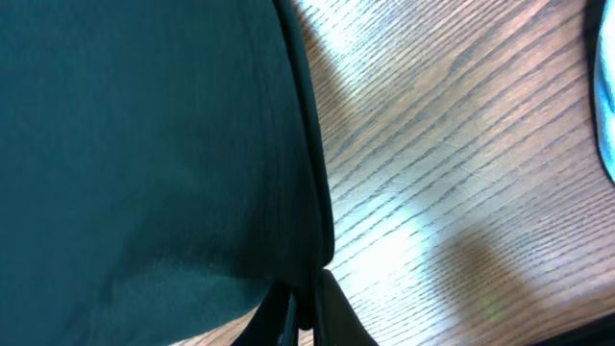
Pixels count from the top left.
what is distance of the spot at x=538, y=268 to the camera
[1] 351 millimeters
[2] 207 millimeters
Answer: [2] 207 millimeters
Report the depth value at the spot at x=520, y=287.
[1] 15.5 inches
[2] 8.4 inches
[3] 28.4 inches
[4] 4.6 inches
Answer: [2] 8.4 inches
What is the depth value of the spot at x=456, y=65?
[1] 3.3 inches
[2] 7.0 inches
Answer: [2] 7.0 inches
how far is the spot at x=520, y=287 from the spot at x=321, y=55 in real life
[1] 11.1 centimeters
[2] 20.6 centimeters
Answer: [2] 20.6 centimeters
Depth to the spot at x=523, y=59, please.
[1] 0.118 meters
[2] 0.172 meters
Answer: [2] 0.172 meters
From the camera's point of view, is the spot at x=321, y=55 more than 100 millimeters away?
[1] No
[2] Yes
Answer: [2] Yes
